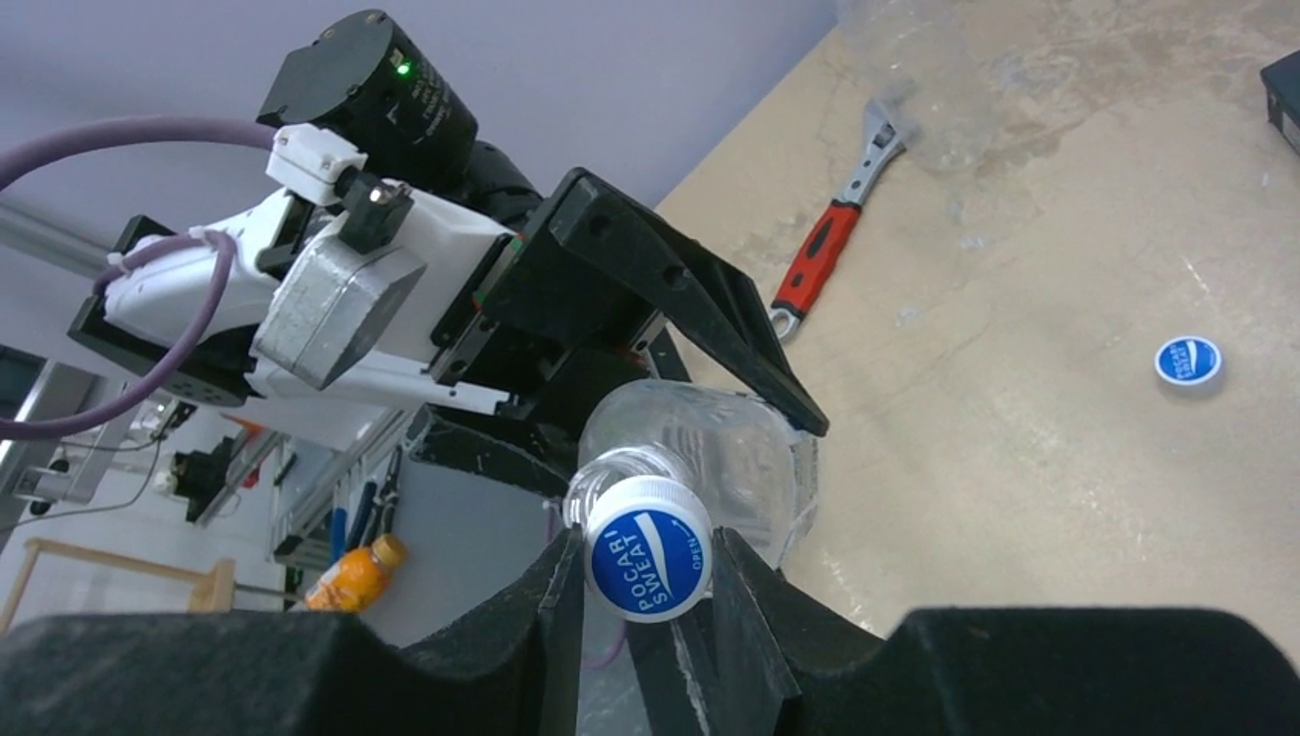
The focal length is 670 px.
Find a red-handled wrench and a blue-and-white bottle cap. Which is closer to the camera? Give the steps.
Red-handled wrench: at (810, 272), depth ≈ 55.7 cm
Blue-and-white bottle cap: at (1188, 359), depth ≈ 35.4 cm
Compare the depths: 35.4 < 55.7
Closer: blue-and-white bottle cap
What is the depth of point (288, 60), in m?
0.263
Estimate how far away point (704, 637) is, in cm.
50.5
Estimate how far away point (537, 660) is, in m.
0.069
